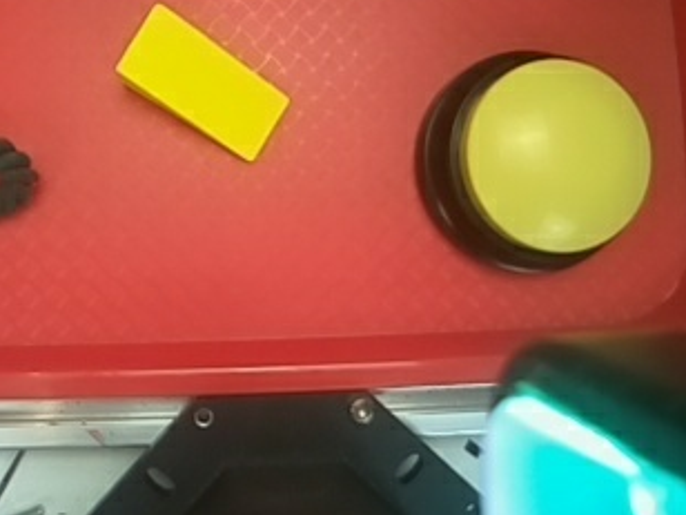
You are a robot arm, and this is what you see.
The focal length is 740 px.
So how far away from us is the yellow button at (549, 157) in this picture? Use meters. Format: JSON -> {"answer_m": 0.269}
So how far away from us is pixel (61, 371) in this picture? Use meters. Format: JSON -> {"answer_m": 0.266}
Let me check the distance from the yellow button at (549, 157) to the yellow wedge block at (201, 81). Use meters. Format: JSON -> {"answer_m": 0.129}
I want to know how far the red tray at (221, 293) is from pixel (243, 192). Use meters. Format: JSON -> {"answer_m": 0.040}
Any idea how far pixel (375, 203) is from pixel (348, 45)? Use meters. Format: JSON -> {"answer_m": 0.064}
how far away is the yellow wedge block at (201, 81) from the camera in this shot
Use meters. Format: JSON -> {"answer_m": 0.271}
